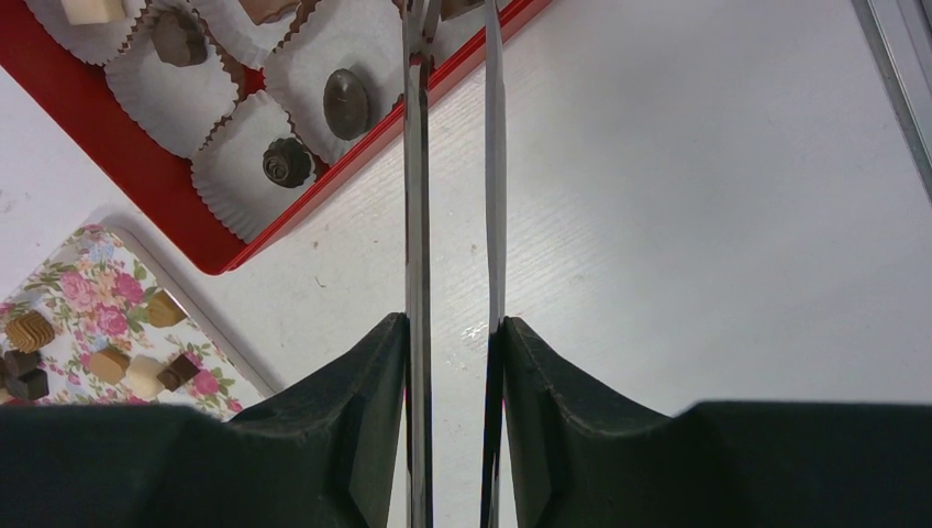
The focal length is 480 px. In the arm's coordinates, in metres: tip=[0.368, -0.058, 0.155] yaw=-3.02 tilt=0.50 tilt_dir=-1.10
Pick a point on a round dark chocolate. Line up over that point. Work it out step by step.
Round dark chocolate: pixel (344, 90)
Going straight down, the gripper lands at: (502, 198)
Offset right in the picture: about -0.084 m
Offset up in the picture: about 0.060 m
Picture right, in the arm's axes = (cos(yaw), sin(yaw)) = (cos(-3.02), sin(-3.02)) = (-0.993, -0.121)
Picture up, in the arm's axes = (-sin(yaw), cos(yaw)) = (0.121, -0.993)
Move = offset right * picture right + offset up * picture up = -0.084 * (-0.993, -0.121) + 0.060 * (0.121, -0.993) = (0.091, -0.049) m
New position = tip + move = (0.368, -0.058) + (0.091, -0.049) = (0.459, -0.107) m
Length of the move = sqrt(0.091^2 + (-0.049)^2) = 0.103 m
Lined up already (within 0.02 m)? 0.103 >= 0.02, so no
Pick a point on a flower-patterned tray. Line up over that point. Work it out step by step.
Flower-patterned tray: pixel (91, 285)
Going straight down, the gripper lands at: (502, 198)
Offset right in the picture: about -0.313 m
Offset up in the picture: about -0.085 m
Picture right, in the arm's axes = (cos(yaw), sin(yaw)) = (cos(-3.02), sin(-3.02)) = (-0.993, -0.121)
Picture up, in the arm's axes = (-sin(yaw), cos(yaw)) = (0.121, -0.993)
Move = offset right * picture right + offset up * picture up = -0.313 * (-0.993, -0.121) + (-0.085) * (0.121, -0.993) = (0.301, 0.122) m
New position = tip + move = (0.368, -0.058) + (0.301, 0.122) = (0.669, 0.064) m
Length of the move = sqrt(0.301^2 + 0.122^2) = 0.325 m
Lined up already (within 0.02 m)? 0.325 >= 0.02, so no
